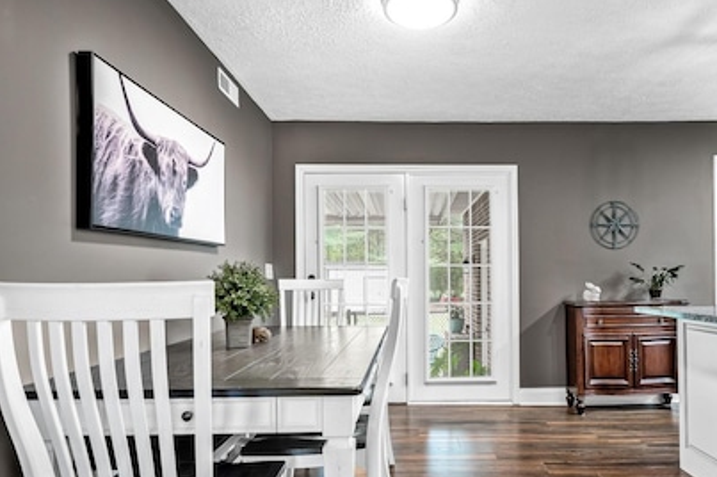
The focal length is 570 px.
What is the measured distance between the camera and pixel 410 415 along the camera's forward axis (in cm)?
428

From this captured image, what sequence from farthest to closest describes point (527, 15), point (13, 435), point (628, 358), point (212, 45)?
point (628, 358) → point (212, 45) → point (527, 15) → point (13, 435)

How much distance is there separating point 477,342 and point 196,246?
8.41 ft

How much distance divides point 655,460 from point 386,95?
2992 mm

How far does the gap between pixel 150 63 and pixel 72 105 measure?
69 cm

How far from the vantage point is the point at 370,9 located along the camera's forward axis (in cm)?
295

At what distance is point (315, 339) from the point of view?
2763mm

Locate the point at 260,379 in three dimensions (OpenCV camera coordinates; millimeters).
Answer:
(-279, 412, 1669)

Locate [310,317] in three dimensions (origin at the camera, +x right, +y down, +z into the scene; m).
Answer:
(-0.29, 0.51, 3.65)

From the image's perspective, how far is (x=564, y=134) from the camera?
15.7ft

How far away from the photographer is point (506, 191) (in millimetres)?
4788

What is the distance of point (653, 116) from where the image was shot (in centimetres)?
457

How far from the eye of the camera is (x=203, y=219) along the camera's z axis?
3.18 metres

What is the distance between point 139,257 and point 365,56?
1.81 m

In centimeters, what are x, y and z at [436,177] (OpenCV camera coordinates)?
(67, -51, 484)

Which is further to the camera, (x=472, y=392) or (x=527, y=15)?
(x=472, y=392)

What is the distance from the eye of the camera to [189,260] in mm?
3094

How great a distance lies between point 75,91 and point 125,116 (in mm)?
244

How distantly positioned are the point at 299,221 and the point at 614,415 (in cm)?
295

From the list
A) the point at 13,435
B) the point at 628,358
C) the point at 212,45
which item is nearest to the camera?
the point at 13,435

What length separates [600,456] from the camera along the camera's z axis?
122 inches

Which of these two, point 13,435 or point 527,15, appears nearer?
point 13,435

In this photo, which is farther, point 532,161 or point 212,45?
point 532,161
